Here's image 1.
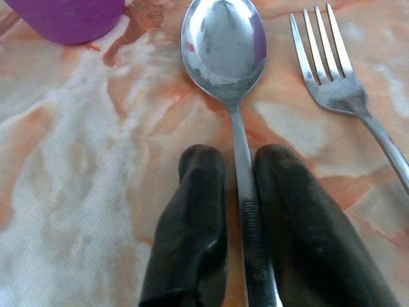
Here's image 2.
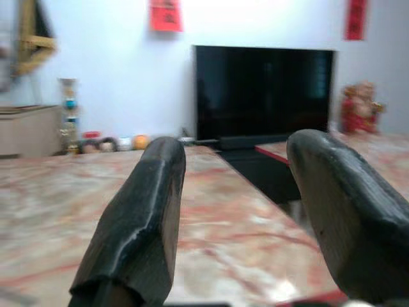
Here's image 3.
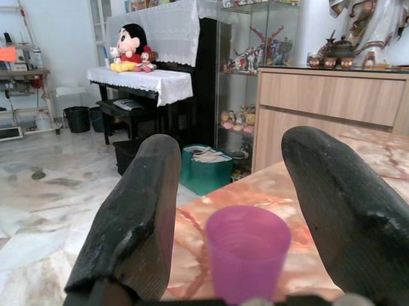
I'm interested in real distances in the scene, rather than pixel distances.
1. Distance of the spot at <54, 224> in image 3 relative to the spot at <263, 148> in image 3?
approx 125.2 cm
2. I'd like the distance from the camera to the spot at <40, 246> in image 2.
Around 42.1 cm.
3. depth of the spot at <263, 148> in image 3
It's 126.8 cm away.
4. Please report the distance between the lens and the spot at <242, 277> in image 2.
It's about 34.2 cm away.
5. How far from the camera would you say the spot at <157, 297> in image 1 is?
I'd estimate 9.4 cm.
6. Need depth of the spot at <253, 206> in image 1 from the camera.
Close to 8.4 cm.
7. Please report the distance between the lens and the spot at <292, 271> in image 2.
35.3 cm, roughly.
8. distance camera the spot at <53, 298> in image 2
Approximately 31.7 cm.
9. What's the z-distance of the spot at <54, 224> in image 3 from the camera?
146.6 cm, roughly.
